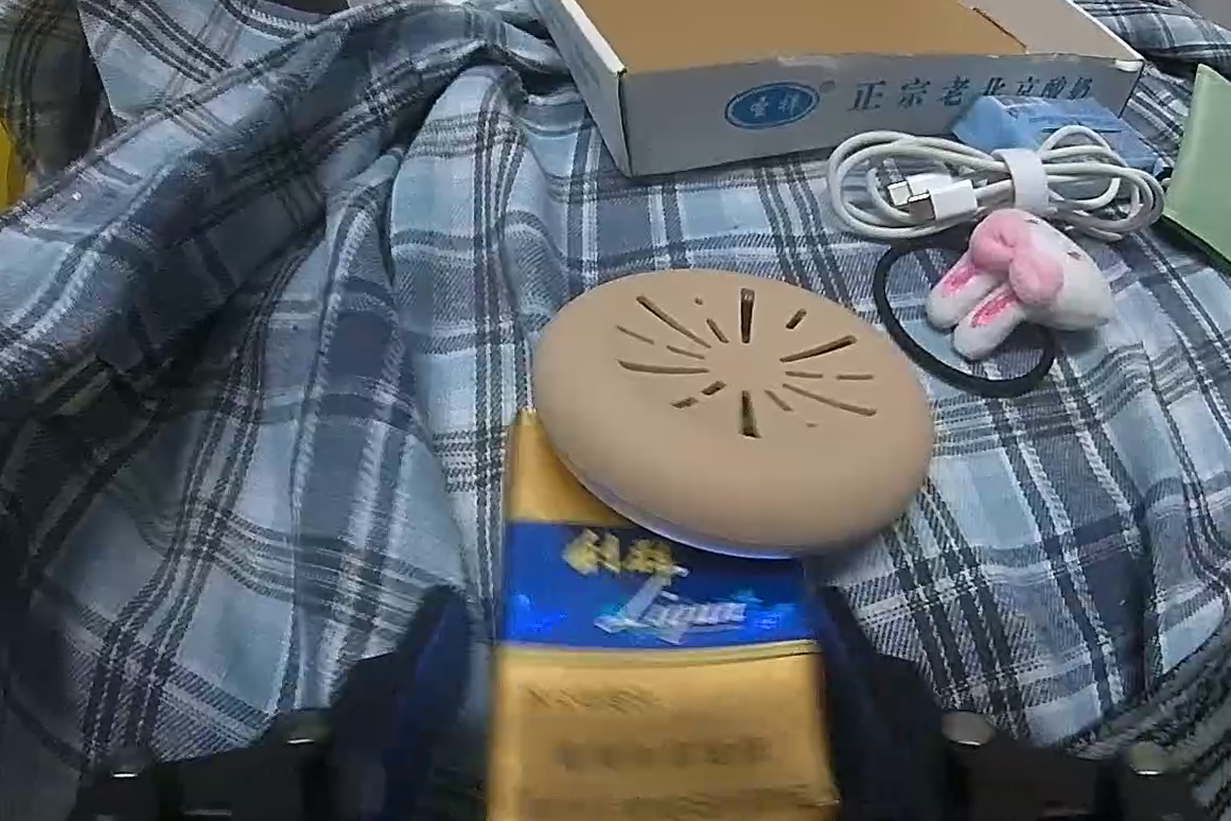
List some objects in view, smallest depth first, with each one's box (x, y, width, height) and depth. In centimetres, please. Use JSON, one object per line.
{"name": "pink white plush bunny", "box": [926, 209, 186, 152], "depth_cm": 14.4}
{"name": "white coiled cable", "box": [827, 125, 337, 117], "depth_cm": 16.3}
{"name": "blue packet", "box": [952, 95, 218, 80], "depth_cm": 18.9}

